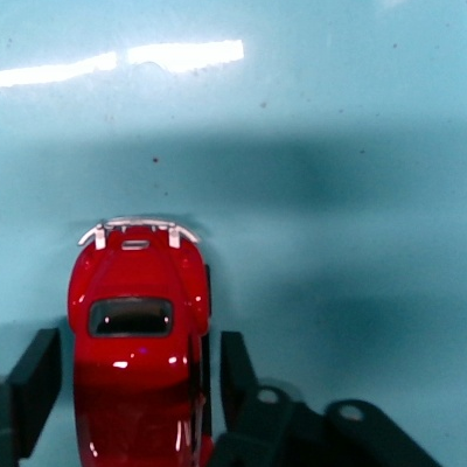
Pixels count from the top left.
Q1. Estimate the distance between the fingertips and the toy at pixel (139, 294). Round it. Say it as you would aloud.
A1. Four centimetres

